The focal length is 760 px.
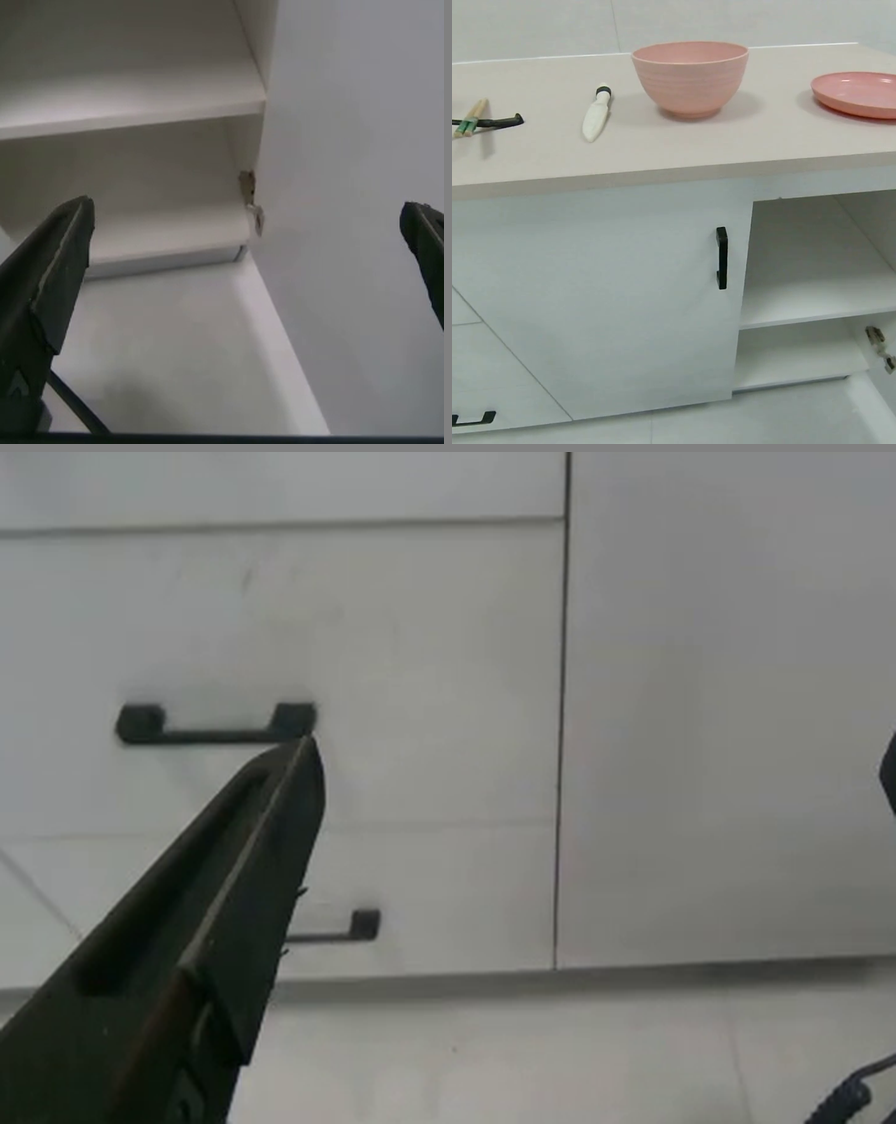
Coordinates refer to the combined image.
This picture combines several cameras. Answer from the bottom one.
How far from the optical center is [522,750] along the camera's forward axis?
18.32 inches

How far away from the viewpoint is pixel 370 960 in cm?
67.4

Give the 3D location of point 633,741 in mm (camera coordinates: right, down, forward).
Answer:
(113, -28, 454)

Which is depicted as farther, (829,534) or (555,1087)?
(555,1087)

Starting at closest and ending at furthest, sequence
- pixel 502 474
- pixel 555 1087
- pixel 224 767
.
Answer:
pixel 502 474
pixel 224 767
pixel 555 1087

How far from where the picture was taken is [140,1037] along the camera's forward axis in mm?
79

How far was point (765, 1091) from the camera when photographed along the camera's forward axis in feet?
2.21

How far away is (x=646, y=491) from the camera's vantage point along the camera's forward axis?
12.95 inches

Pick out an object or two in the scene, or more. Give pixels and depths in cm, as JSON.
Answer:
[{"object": "white drawer fronts", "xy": [276, 668], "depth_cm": 42.9}]

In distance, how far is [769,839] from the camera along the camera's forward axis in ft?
1.72

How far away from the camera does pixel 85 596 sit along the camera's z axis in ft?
1.32

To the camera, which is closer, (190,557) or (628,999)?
(190,557)

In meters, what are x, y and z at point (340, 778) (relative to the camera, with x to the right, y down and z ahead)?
(-0.066, -0.006, 0.497)

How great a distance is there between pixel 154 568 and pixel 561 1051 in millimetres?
548

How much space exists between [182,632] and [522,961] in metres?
0.41

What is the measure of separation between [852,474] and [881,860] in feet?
1.09

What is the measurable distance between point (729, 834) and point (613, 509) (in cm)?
27.3

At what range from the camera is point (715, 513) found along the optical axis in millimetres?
334
